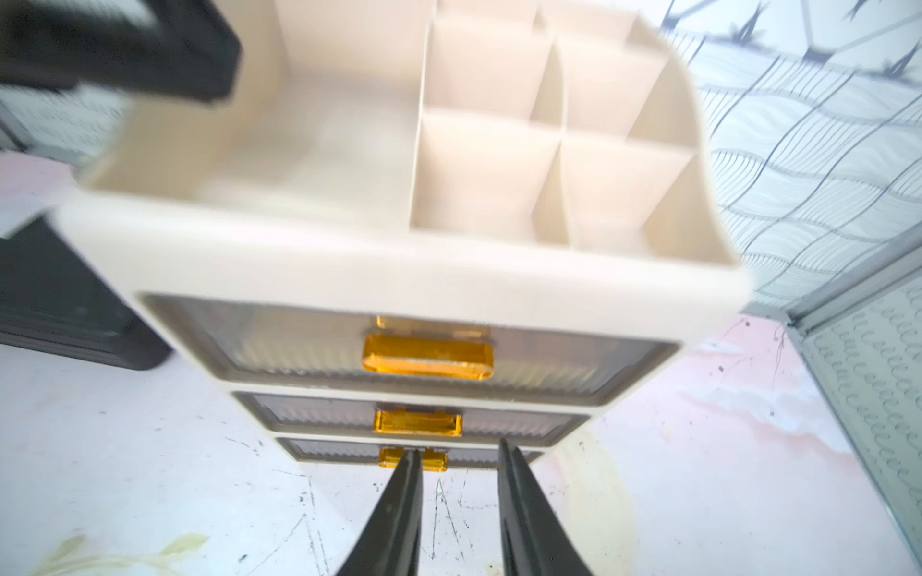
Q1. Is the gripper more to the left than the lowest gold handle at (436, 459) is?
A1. no

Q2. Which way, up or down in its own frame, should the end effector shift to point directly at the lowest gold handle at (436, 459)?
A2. down

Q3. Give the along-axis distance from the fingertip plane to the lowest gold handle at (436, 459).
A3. 3.6 in

